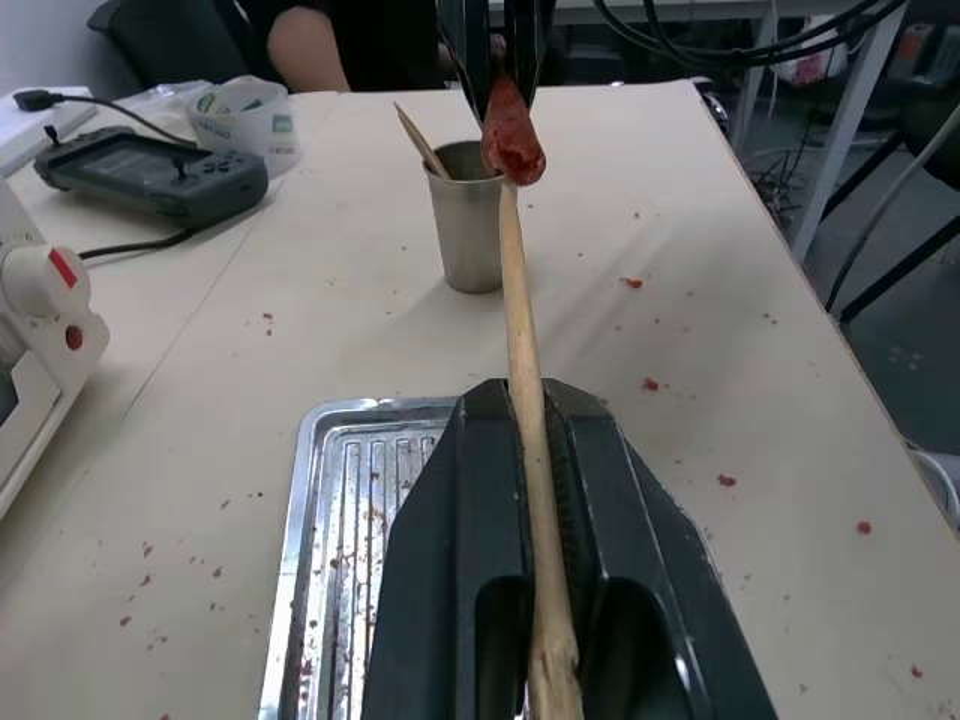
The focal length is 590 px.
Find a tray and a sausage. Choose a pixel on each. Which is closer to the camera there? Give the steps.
Tray: at (365, 450), depth ≈ 28.8 cm
Sausage: at (501, 153), depth ≈ 16.3 cm
Depths: 16.3 < 28.8
Closer to the camera: sausage
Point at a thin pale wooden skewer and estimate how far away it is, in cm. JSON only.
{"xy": [551, 671], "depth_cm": 6.2}
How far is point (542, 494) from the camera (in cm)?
7.4
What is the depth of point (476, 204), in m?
0.347
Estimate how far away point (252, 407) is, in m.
0.322
